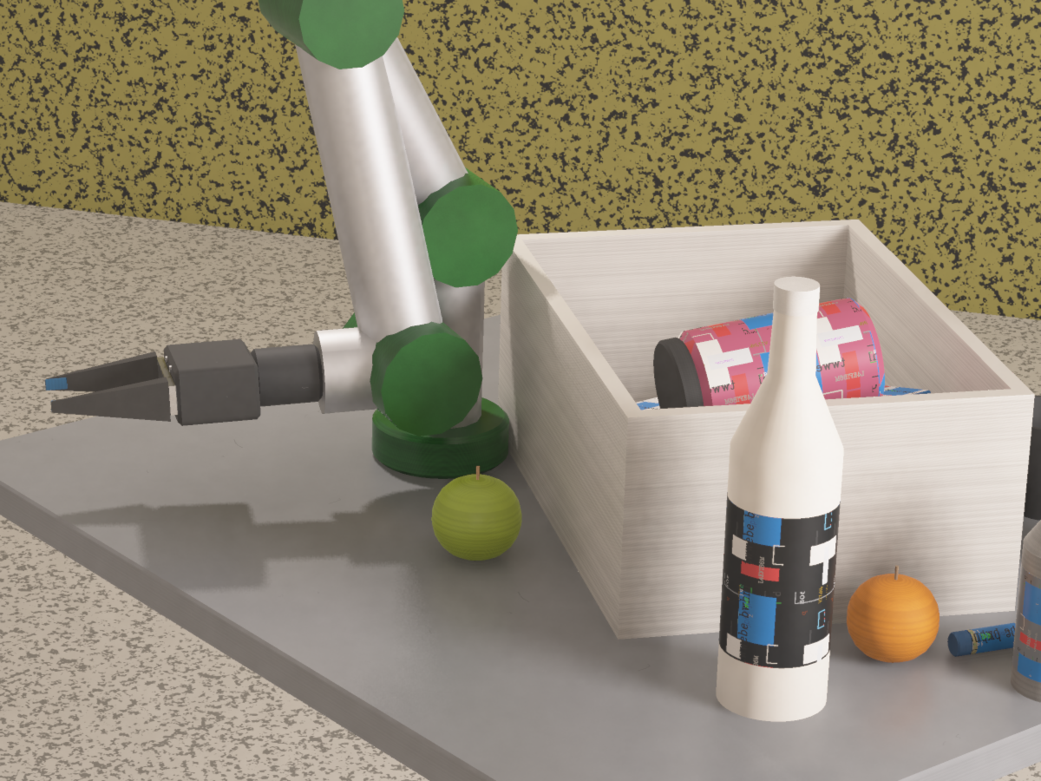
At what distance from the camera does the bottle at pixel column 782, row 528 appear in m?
about 2.19 m

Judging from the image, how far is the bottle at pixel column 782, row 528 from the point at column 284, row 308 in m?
about 2.87 m

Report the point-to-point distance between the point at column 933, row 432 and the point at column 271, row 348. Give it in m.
about 0.52 m

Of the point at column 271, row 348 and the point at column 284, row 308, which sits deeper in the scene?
the point at column 284, row 308

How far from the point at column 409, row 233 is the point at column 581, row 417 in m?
about 0.21 m

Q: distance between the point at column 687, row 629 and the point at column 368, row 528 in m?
about 0.29 m

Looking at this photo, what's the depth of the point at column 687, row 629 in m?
about 2.36 m

